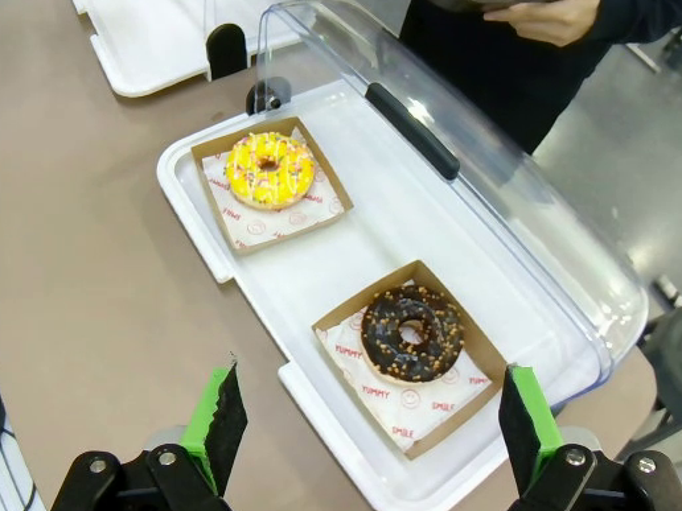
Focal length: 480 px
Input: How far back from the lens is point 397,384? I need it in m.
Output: The camera is 0.410 meters from point 397,384.
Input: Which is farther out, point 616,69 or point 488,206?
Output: Point 616,69, it's more distant.
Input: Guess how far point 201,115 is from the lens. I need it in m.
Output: Roughly 0.567 meters from the viewpoint.
